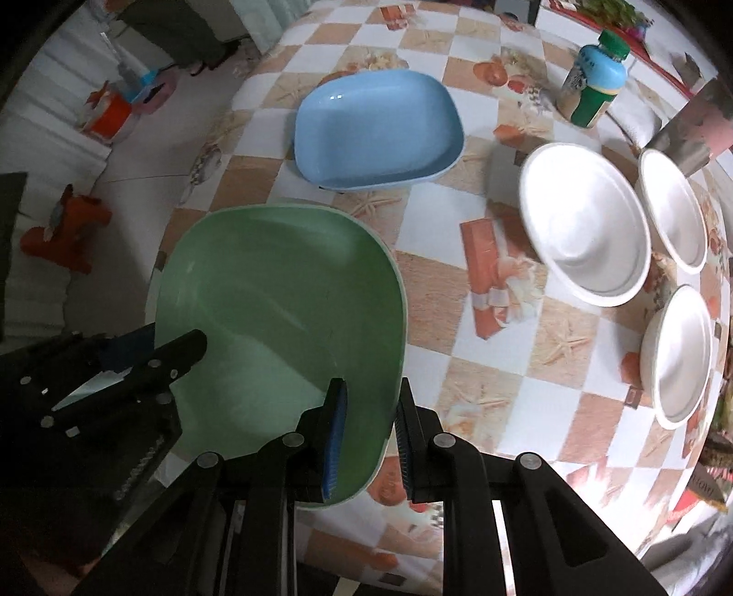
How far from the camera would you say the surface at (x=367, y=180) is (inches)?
8.5 in

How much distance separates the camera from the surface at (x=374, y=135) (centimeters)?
22.0 cm

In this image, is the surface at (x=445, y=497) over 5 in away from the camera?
No

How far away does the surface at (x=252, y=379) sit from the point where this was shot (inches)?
6.1 in

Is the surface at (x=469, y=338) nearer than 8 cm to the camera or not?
No

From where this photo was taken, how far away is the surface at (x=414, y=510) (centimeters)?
19.8 cm

